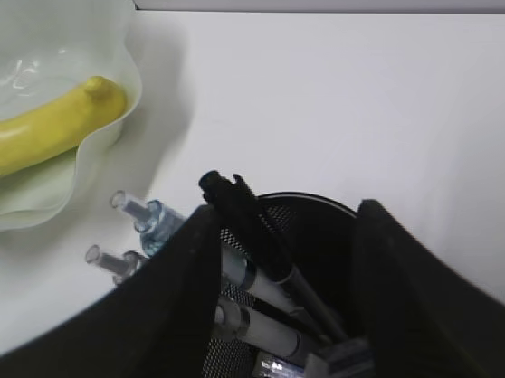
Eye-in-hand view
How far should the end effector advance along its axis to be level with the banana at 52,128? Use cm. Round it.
16 centimetres

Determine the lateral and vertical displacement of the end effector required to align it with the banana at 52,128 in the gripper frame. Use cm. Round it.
14 centimetres left / 3 centimetres down

